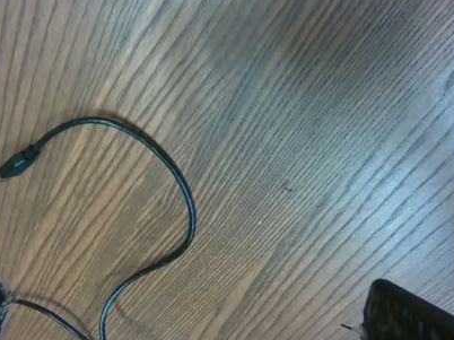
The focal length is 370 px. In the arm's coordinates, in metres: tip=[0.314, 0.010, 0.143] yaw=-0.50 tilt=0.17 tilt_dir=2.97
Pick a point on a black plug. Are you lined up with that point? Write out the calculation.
Black plug: at (23, 158)
Where the gripper would land: (229, 104)
Offset right in the image ≈ -0.153 m
Offset up in the image ≈ -0.050 m
Image right, in the arm's axes = (cos(yaw), sin(yaw)) = (cos(-0.50), sin(-0.50)) = (0.878, -0.479)
Image up, in the arm's axes = (-sin(yaw), cos(yaw)) = (0.479, 0.878)
Move = offset right · image right + offset up · image up = -0.153 · (0.878, -0.479) + (-0.050) · (0.479, 0.878) = (-0.158, 0.029) m
Target = tip + move = (0.314, 0.010) + (-0.158, 0.029) = (0.156, 0.039) m
Length of the move = √((-0.158)² + 0.029²) = 0.161 m
Lined up (within 0.02 m)? 0.161 ≥ 0.02, so no
